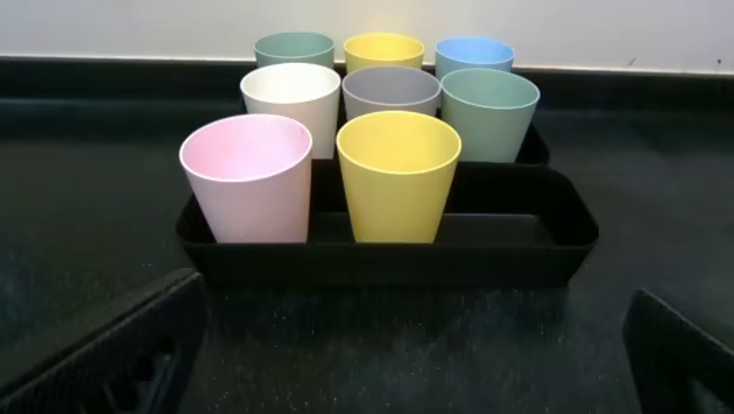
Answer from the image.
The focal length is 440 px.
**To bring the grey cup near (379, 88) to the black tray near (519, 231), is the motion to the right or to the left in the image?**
right

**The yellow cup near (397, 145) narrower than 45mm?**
no

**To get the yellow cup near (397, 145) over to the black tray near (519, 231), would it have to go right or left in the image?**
right

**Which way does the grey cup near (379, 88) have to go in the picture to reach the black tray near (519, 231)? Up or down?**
down

